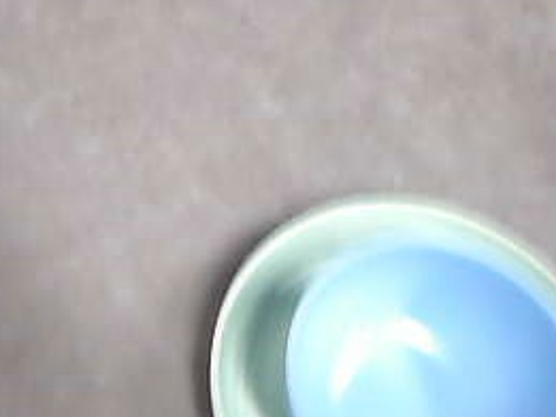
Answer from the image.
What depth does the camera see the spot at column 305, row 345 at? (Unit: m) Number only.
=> 0.46
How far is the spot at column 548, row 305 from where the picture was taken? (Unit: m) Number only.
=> 0.45
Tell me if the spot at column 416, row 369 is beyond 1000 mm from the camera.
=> Nope
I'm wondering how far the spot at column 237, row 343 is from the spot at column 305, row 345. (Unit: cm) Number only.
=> 4
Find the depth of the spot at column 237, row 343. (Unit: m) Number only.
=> 0.45
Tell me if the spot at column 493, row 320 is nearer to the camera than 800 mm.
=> Yep
